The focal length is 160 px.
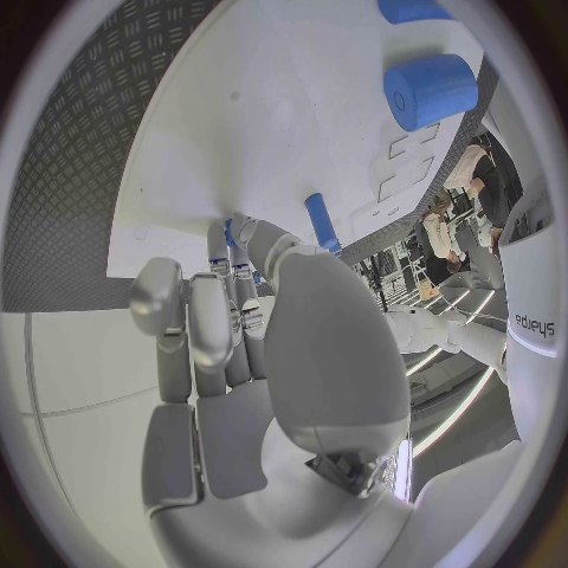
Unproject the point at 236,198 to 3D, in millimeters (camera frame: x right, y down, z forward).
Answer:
(-33, -52, 113)

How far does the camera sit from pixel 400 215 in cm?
27.2

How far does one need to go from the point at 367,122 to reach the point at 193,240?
17.6 centimetres

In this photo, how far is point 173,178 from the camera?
77 millimetres

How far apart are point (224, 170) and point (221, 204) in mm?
26

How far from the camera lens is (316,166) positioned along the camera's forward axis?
0.110 meters

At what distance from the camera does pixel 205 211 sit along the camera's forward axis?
11.1 cm

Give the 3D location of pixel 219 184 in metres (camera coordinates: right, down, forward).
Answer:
(-0.041, -0.054, 0.096)

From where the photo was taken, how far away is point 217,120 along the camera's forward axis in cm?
6.1

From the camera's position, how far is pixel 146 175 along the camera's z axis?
65 mm

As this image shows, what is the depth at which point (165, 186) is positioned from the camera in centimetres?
7.8

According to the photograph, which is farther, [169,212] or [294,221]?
[294,221]

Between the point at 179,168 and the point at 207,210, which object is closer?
the point at 179,168

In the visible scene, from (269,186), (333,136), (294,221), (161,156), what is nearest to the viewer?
(161,156)

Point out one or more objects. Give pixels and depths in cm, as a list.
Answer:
- small blue peg (321, 221): 12.4 cm

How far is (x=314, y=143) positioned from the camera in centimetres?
9.1

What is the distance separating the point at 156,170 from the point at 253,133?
2.34 inches

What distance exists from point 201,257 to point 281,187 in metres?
0.124
